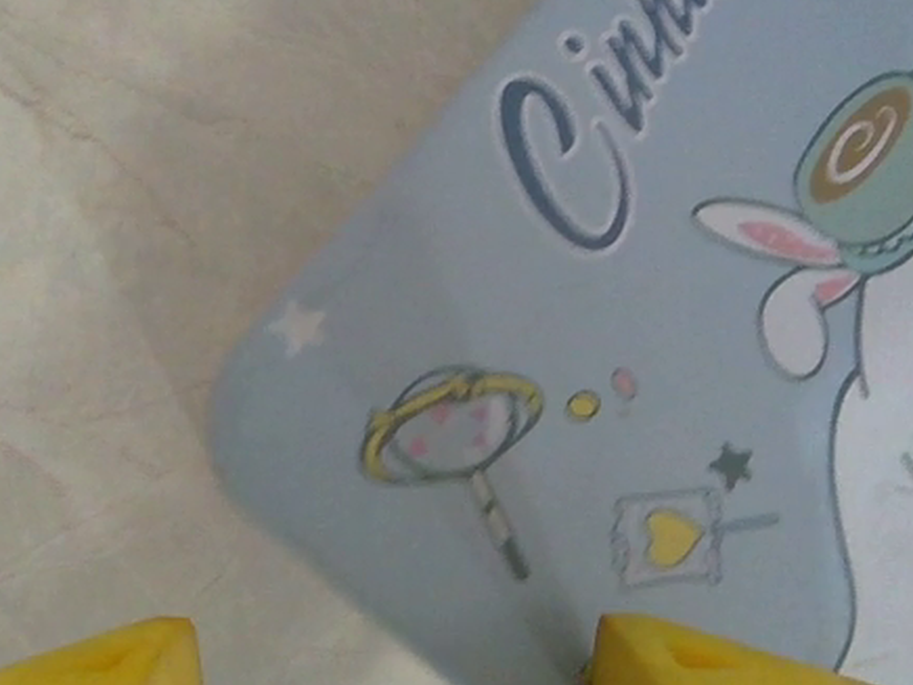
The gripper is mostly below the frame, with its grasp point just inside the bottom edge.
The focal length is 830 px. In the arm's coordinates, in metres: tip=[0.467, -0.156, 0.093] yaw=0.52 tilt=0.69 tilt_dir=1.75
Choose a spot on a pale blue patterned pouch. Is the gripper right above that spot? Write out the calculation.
Pale blue patterned pouch: pixel (736, 371)
Spot straight below the gripper: (296, 600)
Error right in the picture ≈ 0.042 m
Error up in the picture ≈ 0.033 m
Picture right, in the arm's axes = (cos(yaw), sin(yaw)) = (cos(0.52), sin(0.52)) = (0.868, 0.497)
Picture up, in the arm's axes = (-sin(yaw), cos(yaw)) = (-0.497, 0.868)
Move = error right · picture right + error up · picture up = 0.042 · (0.868, 0.497) + 0.033 · (-0.497, 0.868) = (0.020, 0.050) m
Target = tip + move = (0.467, -0.156) + (0.020, 0.050) = (0.487, -0.106) m
Distance to move = √(0.020² + 0.050²) = 0.054 m
Lined up (within 0.02 m)? 0.054 ≥ 0.02, so no
